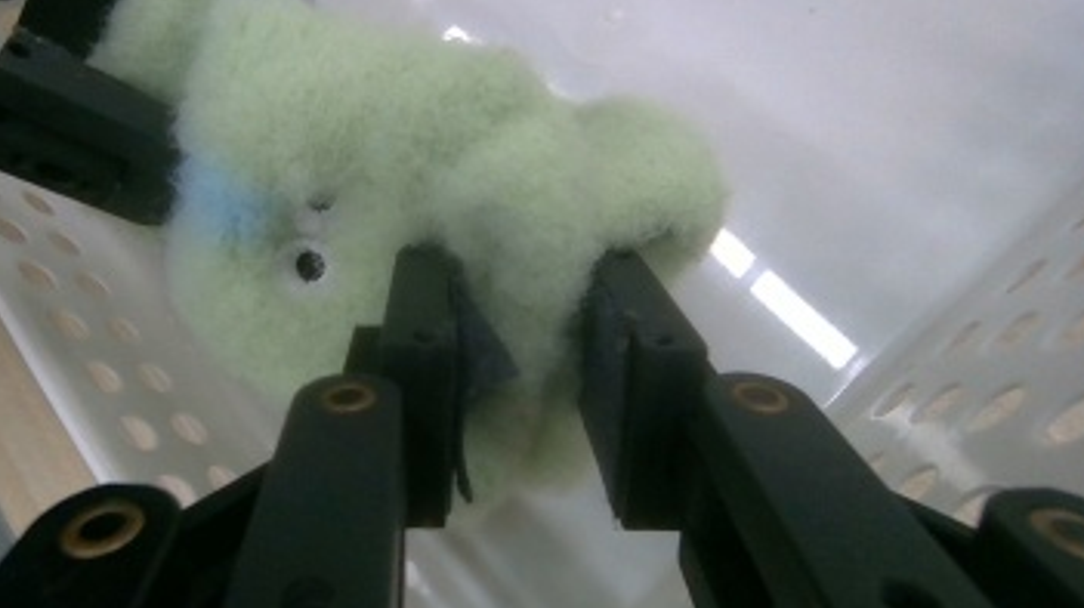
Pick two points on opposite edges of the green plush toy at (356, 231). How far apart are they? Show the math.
Physical size: about 5.9 cm
Edge pixels: (275, 392), (451, 45)
Size in the image = sqrt((451 - 275)^2 + (392 - 45)^2) = 389 px
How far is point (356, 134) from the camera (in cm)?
9.2
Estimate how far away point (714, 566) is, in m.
0.064
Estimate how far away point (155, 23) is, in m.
0.112
